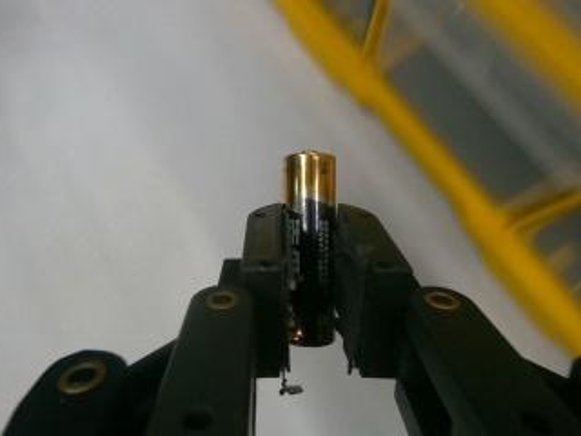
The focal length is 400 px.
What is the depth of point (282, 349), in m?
0.080
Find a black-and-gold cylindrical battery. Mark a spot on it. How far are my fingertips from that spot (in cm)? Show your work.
Where the fingertips would meet: pixel (301, 240), depth ≈ 11.2 cm
Black-and-gold cylindrical battery: pixel (309, 166), depth ≈ 9.5 cm
Forward = object depth - fingertip depth = 9.5 - 11.2 = -1.7 cm
Right of the fingertips ≈ 0.1 cm
Down from the fingertips ≈ -1.9 cm
Total distance = √(forward² + right² + down²) = √((-1.7)² + 0.1² + (-1.9)²) = 2.6 cm
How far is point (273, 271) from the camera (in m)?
0.077
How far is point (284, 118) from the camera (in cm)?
25.5
